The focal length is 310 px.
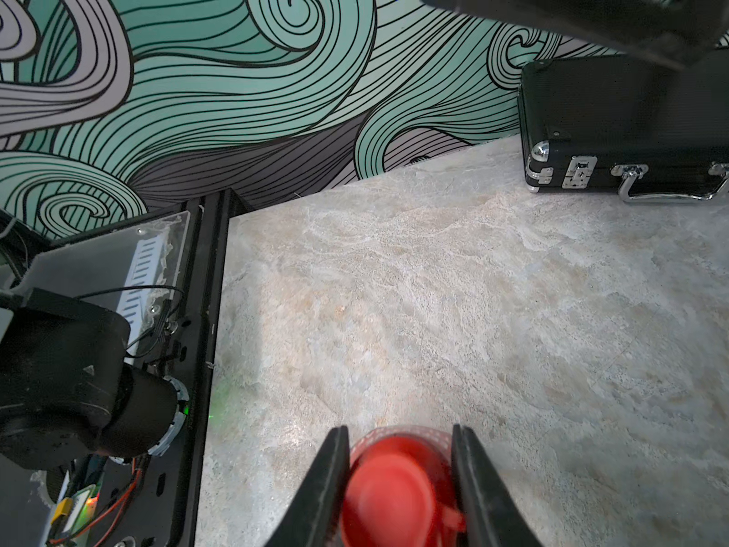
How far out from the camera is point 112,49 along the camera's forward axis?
1.204ft

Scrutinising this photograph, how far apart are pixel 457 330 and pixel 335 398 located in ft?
0.440

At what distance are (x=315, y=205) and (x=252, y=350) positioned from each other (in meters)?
0.205

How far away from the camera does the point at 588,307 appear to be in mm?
284

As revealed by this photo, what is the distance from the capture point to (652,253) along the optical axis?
0.297m

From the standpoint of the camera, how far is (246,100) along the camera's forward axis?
42.2 cm

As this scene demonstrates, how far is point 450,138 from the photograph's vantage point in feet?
1.647

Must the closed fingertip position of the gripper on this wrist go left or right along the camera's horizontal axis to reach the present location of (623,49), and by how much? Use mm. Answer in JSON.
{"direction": "right", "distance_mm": 61}

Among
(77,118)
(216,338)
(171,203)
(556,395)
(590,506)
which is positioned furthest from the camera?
(171,203)

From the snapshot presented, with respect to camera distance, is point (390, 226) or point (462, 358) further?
point (390, 226)

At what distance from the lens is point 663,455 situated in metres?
0.211

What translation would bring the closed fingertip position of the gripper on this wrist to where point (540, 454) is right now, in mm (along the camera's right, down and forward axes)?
(130, 85, 137)

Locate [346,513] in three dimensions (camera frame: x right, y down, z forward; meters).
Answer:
(-0.004, 0.050, 0.070)

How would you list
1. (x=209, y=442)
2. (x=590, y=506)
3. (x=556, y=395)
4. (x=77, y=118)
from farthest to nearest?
(x=77, y=118) → (x=209, y=442) → (x=556, y=395) → (x=590, y=506)

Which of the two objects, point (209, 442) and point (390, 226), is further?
point (390, 226)

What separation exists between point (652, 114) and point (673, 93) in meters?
0.050

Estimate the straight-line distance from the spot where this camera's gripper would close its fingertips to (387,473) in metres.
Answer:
0.025

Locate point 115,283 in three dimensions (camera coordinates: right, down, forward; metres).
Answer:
(-0.325, 0.012, 0.444)

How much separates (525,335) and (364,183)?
0.962 ft

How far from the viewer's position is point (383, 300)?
0.344 meters

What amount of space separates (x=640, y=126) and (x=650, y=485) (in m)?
0.339

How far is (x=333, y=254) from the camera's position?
1.296 ft

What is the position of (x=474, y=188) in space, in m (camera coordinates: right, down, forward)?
(0.152, -0.108, 0.403)

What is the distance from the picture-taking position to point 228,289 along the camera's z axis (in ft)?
1.317

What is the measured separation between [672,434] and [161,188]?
2.138 ft

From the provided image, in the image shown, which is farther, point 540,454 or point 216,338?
point 216,338

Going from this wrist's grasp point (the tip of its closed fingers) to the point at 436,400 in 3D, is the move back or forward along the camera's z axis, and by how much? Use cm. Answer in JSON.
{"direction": "forward", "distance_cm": 17.9}
